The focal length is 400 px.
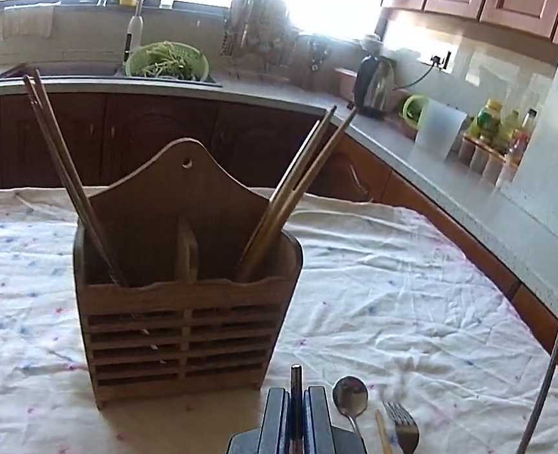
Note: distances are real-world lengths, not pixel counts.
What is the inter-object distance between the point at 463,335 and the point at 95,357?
0.416 m

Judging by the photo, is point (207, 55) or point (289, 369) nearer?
point (289, 369)

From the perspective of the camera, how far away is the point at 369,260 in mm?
558

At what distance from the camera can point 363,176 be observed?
3.592 feet

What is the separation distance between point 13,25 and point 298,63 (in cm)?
123.4

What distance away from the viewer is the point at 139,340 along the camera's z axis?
245mm

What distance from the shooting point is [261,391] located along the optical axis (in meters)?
0.318

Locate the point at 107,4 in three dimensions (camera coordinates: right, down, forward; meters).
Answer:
(-0.689, -0.937, 1.359)

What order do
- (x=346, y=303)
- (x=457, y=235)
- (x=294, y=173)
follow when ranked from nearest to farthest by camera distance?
(x=294, y=173) → (x=346, y=303) → (x=457, y=235)

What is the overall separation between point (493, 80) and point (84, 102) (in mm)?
1377

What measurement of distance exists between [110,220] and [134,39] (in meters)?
1.419

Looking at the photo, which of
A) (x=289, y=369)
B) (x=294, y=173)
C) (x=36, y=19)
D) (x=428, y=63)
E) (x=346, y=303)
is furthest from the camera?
(x=428, y=63)

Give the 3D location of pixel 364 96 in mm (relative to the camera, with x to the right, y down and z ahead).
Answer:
(305, -487, 1399)

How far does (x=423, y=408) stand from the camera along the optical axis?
1.101 ft

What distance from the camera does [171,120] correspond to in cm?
120.4

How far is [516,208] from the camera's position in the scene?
0.908m

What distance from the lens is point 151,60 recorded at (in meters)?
1.347

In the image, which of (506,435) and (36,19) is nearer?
(506,435)

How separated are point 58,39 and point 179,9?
0.520m

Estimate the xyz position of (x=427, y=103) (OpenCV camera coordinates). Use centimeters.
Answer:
(42.4, -37.2, 108.3)

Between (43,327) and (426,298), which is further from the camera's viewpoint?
(426,298)

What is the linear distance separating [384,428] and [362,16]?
6.744ft

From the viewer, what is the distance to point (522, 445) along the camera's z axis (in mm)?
186
